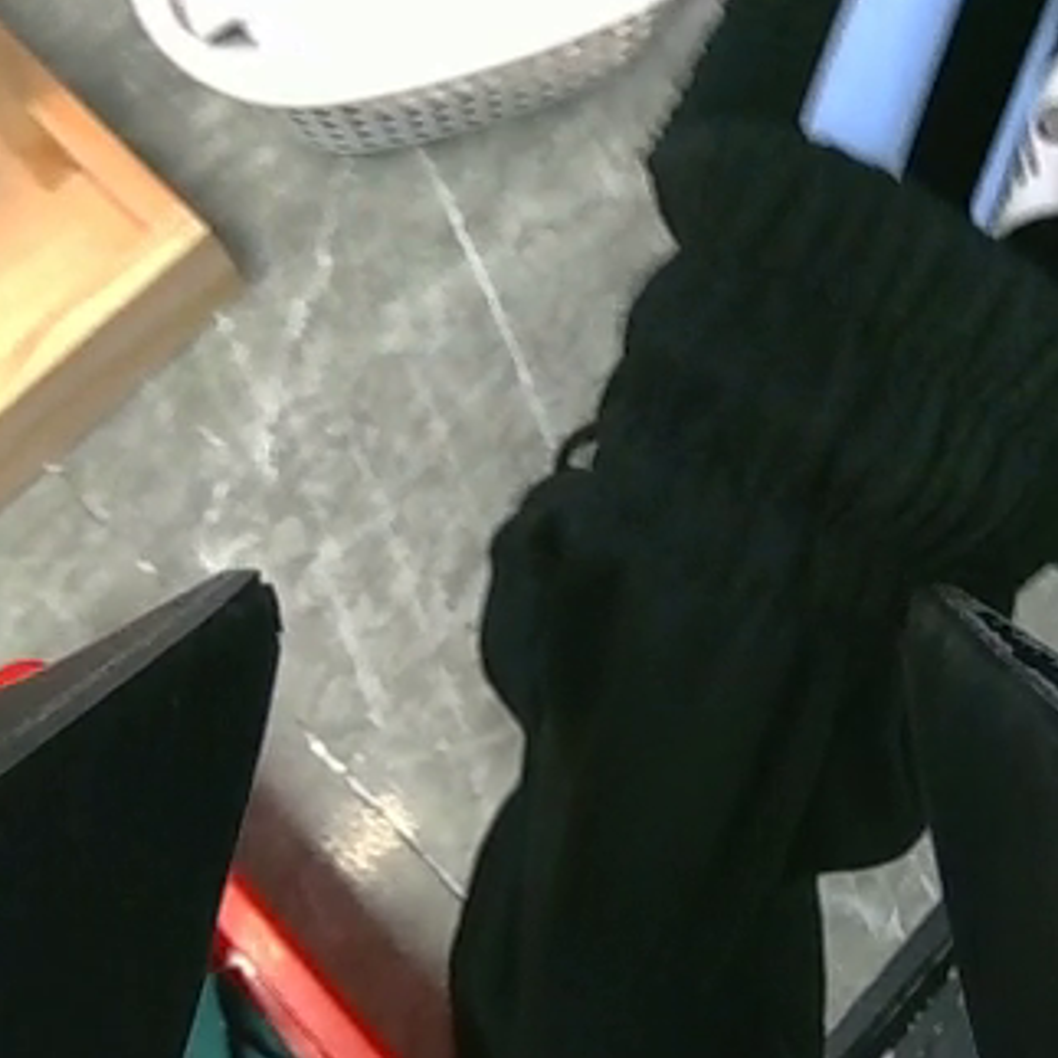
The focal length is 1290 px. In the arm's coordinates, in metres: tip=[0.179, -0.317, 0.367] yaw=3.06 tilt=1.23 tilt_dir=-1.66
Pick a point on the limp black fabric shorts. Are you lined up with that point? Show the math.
Limp black fabric shorts: pixel (908, 450)
Going straight down, the gripper lands at: (589, 609)
Gap right in the picture ≈ 0.033 m
Gap up in the picture ≈ 0.013 m
Picture right, in the arm's axes = (cos(yaw), sin(yaw)) = (cos(3.06), sin(3.06)) = (-0.997, 0.082)
Picture up, in the arm's axes = (-sin(yaw), cos(yaw)) = (-0.082, -0.997)
Move = gap right × picture right + gap up × picture up = 0.033 × (-0.997, 0.082) + 0.013 × (-0.082, -0.997) = (-0.034, -0.010) m
Goal = tip + move = (0.179, -0.317) + (-0.034, -0.010) = (0.145, -0.327) m
Length of the move = √((-0.034)² + (-0.010)²) = 0.035 m
Lined up (within 0.02 m)? 0.035 ≥ 0.02, so no
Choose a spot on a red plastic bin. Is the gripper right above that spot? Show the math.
Red plastic bin: pixel (368, 1039)
Going straight down, the gripper lands at: (589, 609)
Gap right in the picture ≈ -0.068 m
Gap up in the picture ≈ -0.069 m
Picture right, in the arm's axes = (cos(yaw), sin(yaw)) = (cos(3.06), sin(3.06)) = (-0.997, 0.082)
Picture up, in the arm's axes = (-sin(yaw), cos(yaw)) = (-0.082, -0.997)
Move = gap right × picture right + gap up × picture up = -0.068 × (-0.997, 0.082) + (-0.069) × (-0.082, -0.997) = (0.073, 0.063) m
Goal = tip + move = (0.179, -0.317) + (0.073, 0.063) = (0.252, -0.254) m
Length of the move = √(0.073² + 0.063²) = 0.096 m
Lined up (within 0.02 m)? 0.096 ≥ 0.02, so no
